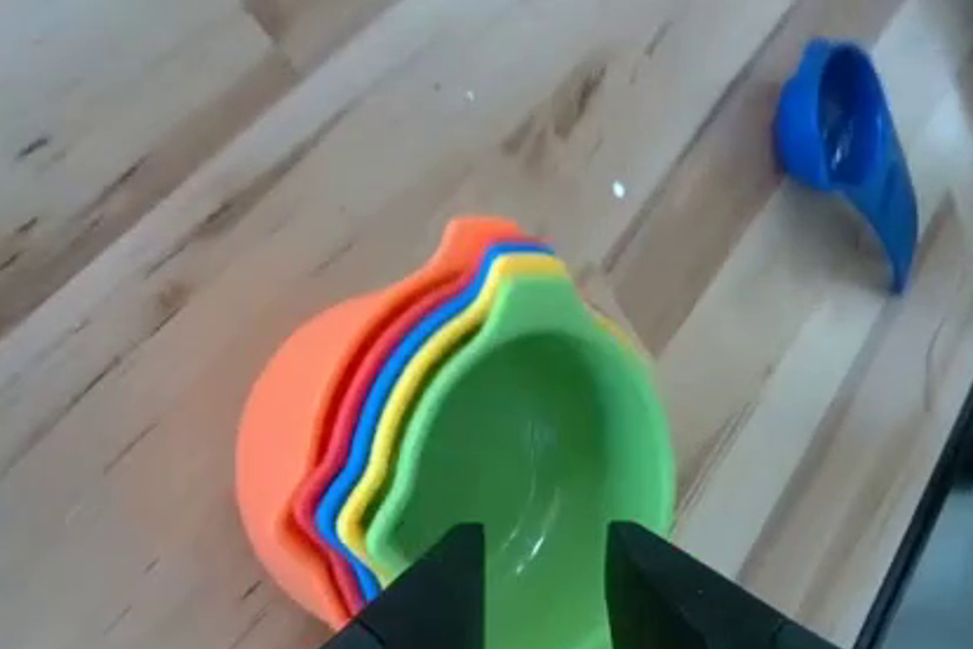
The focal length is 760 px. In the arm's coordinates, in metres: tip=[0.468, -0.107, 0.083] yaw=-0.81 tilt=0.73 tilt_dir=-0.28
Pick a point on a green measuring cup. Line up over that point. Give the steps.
Green measuring cup: pixel (534, 455)
Going straight down, the gripper lands at: (297, 506)
Error right in the image ≈ 0.034 m
Error up in the image ≈ 0.013 m
Image right, in the arm's axes = (cos(yaw), sin(yaw)) = (cos(-0.81), sin(-0.81)) = (0.689, -0.724)
Image up, in the arm's axes = (-sin(yaw), cos(yaw)) = (0.724, 0.689)
Move = error right × image right + error up × image up = 0.034 × (0.689, -0.724) + 0.013 × (0.724, 0.689) = (0.033, -0.016) m
Target = tip + move = (0.468, -0.107) + (0.033, -0.016) = (0.501, -0.123) m
Length of the move = √(0.033² + (-0.016)²) = 0.037 m
Lined up before the move (within 0.02 m)? 0.037 ≥ 0.02, so no
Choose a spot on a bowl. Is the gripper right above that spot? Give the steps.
Bowl: pixel (304, 433)
Going straight down, the gripper lands at: (297, 506)
Error right in the image ≈ -0.020 m
Error up in the image ≈ 0.018 m
Image right, in the arm's axes = (cos(yaw), sin(yaw)) = (cos(-0.81), sin(-0.81)) = (0.689, -0.724)
Image up, in the arm's axes = (-sin(yaw), cos(yaw)) = (0.724, 0.689)
Move = error right × image right + error up × image up = -0.020 × (0.689, -0.724) + 0.018 × (0.724, 0.689) = (-0.001, 0.027) m
Target = tip + move = (0.468, -0.107) + (-0.001, 0.027) = (0.467, -0.080) m
Length of the move = √((-0.001)² + 0.027²) = 0.027 m
Lined up (within 0.02 m)? 0.027 ≥ 0.02, so no
